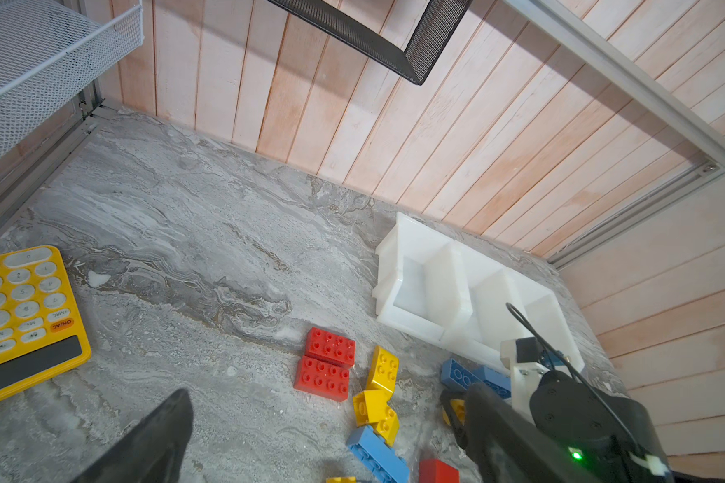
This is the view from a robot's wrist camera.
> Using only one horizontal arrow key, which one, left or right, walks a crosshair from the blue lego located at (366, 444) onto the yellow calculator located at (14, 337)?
Left
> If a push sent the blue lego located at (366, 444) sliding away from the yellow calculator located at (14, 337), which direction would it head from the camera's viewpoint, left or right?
Right
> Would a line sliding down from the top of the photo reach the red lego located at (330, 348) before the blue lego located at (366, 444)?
Yes
